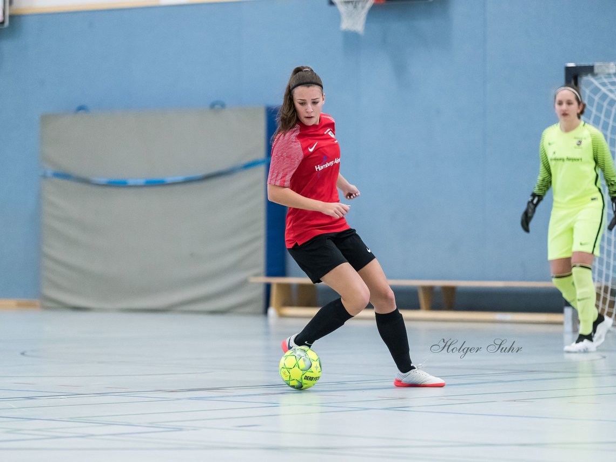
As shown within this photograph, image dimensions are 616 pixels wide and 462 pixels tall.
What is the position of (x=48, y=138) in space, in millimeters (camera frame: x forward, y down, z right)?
(27928, -1250, -3513)

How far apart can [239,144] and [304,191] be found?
51.6ft

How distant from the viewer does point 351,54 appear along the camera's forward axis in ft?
82.1

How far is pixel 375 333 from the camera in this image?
18.9m

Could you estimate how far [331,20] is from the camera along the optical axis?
2527 centimetres

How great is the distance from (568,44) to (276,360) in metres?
10.6

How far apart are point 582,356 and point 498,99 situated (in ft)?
33.1

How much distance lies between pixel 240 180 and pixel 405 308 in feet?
9.23

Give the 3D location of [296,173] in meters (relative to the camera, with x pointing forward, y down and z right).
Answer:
(10.12, -0.28, -0.06)

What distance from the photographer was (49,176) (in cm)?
2807

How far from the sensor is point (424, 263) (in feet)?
80.2

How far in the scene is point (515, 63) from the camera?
23522 millimetres

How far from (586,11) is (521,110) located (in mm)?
1409

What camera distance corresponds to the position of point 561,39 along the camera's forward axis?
2310 centimetres

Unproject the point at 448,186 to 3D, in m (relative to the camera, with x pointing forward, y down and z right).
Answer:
(24.29, -0.52, 1.65)

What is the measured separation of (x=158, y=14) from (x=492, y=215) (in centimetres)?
606

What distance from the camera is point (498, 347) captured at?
15520 millimetres

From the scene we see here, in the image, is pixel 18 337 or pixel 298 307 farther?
pixel 298 307

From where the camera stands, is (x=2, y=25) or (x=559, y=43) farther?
(x=2, y=25)

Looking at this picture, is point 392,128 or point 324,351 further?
point 392,128

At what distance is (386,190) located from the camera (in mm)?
24878

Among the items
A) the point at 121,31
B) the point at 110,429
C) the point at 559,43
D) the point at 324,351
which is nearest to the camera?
the point at 110,429

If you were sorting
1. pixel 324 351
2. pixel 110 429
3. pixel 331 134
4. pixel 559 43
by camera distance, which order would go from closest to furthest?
1. pixel 110 429
2. pixel 331 134
3. pixel 324 351
4. pixel 559 43
